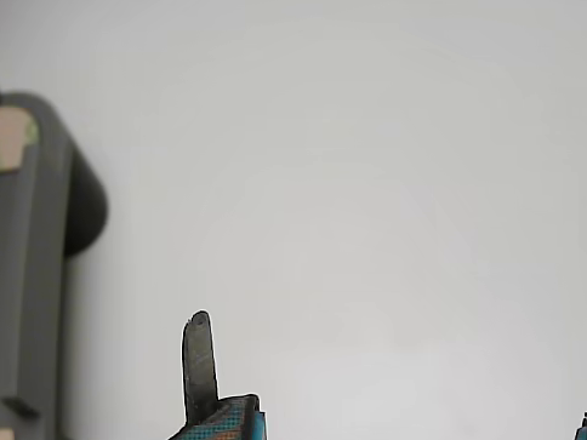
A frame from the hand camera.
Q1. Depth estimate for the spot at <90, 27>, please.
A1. Roughly 0.387 metres from the viewpoint.

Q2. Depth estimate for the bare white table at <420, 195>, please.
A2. Roughly 0.298 metres from the viewpoint.

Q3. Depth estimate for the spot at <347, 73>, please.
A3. Roughly 0.329 metres from the viewpoint.

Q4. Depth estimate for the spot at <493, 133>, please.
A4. Roughly 0.306 metres from the viewpoint.

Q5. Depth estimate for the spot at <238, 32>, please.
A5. Roughly 0.353 metres from the viewpoint.

